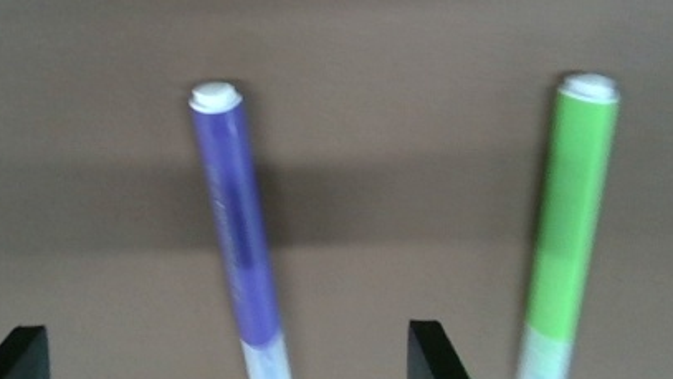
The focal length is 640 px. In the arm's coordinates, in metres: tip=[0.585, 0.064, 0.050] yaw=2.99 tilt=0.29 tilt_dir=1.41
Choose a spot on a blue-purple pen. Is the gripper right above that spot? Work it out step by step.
Blue-purple pen: pixel (217, 101)
Where the gripper would land: (240, 220)
Gap right in the image: about -0.006 m
Gap up in the image: about 0.043 m
Image right, in the arm's axes = (cos(yaw), sin(yaw)) = (cos(2.99), sin(2.99)) = (-0.989, 0.151)
Image up, in the arm's axes = (-sin(yaw), cos(yaw)) = (-0.151, -0.989)
Move = gap right * image right + gap up * image up = -0.006 * (-0.989, 0.151) + 0.043 * (-0.151, -0.989) = (-0.001, -0.043) m
New position = tip + move = (0.585, 0.064) + (-0.001, -0.043) = (0.584, 0.021) m
Length of the move = sqrt((-0.001)^2 + (-0.043)^2) = 0.043 m
Lined up (within 0.02 m)? 0.043 >= 0.02, so no
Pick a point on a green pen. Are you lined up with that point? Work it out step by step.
Green pen: pixel (587, 96)
Where the gripper would land: (240, 220)
Gap right in the image: about 0.111 m
Gap up in the image: about 0.042 m
Image right, in the arm's axes = (cos(yaw), sin(yaw)) = (cos(2.99), sin(2.99)) = (-0.989, 0.151)
Image up, in the arm's axes = (-sin(yaw), cos(yaw)) = (-0.151, -0.989)
Move = gap right * image right + gap up * image up = 0.111 * (-0.989, 0.151) + 0.042 * (-0.151, -0.989) = (-0.116, -0.025) m
New position = tip + move = (0.585, 0.064) + (-0.116, -0.025) = (0.469, 0.039) m
Length of the move = sqrt((-0.116)^2 + (-0.025)^2) = 0.119 m
Lined up (within 0.02 m)? 0.119 >= 0.02, so no
